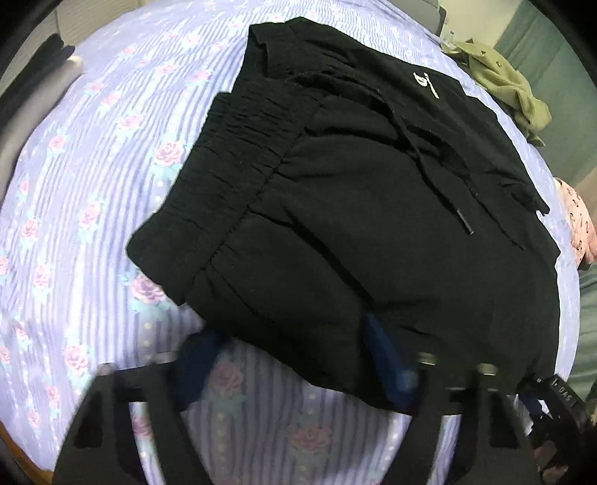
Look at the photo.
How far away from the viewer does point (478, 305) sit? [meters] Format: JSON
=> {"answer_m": 0.115}
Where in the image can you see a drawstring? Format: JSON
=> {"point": [465, 222]}
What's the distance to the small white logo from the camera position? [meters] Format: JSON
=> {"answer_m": 0.212}
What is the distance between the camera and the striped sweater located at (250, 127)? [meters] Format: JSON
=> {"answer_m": null}
